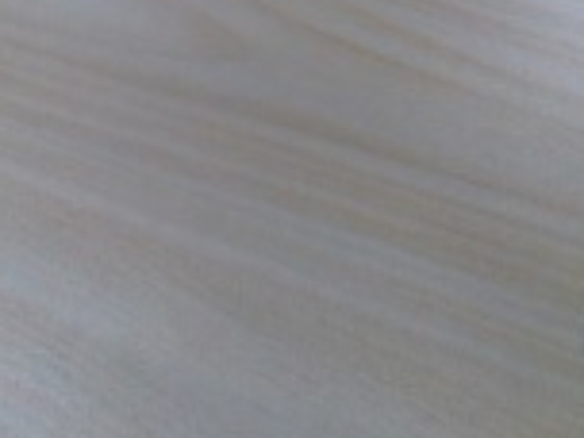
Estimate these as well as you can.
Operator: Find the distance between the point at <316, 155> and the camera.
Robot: It's roughly 172 millimetres from the lens.
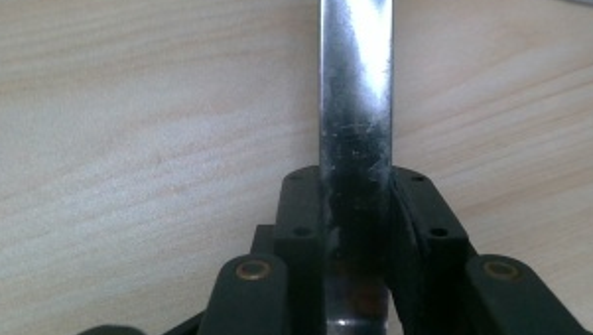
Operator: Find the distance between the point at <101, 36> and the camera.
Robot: It's roughly 129 millimetres from the lens.
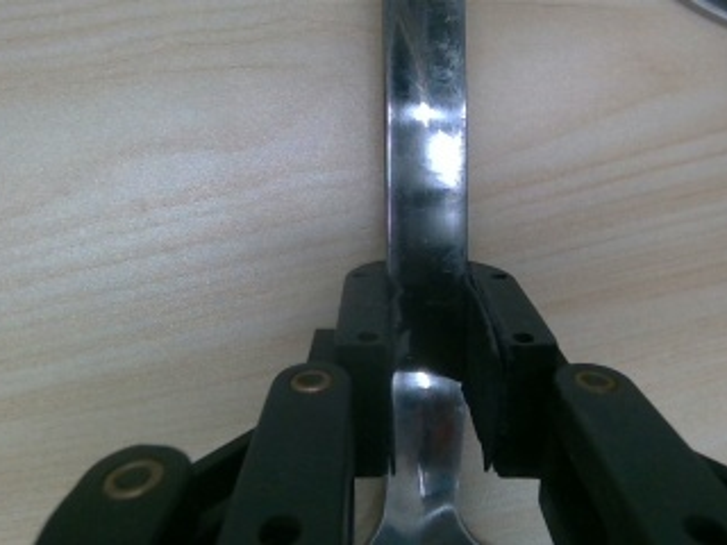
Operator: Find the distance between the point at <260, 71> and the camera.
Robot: It's roughly 109 millimetres from the lens.
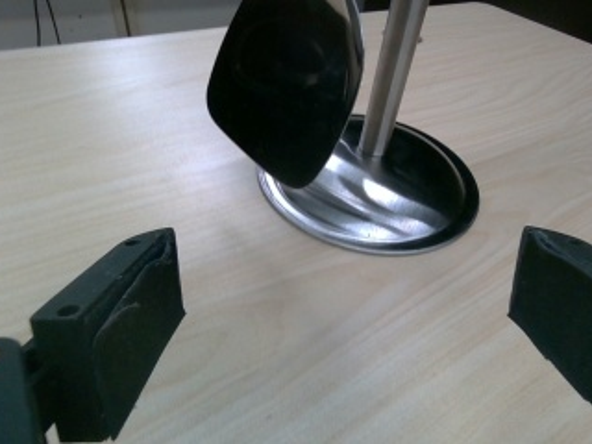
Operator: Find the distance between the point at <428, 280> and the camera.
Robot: It's roughly 211 millimetres from the lens.
